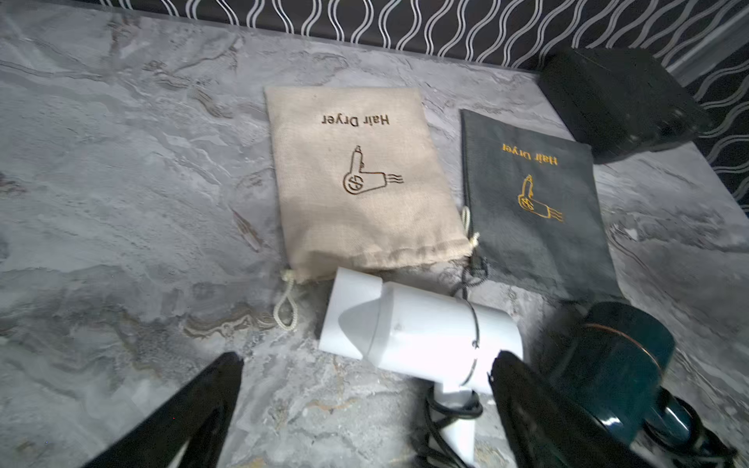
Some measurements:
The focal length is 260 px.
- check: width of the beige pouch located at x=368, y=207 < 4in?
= No
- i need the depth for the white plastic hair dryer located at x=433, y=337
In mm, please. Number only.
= 199
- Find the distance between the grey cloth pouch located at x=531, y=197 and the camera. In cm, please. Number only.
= 37.1
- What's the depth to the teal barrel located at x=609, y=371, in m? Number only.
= 0.225
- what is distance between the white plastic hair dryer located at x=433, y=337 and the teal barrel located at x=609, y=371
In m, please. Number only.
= 0.165
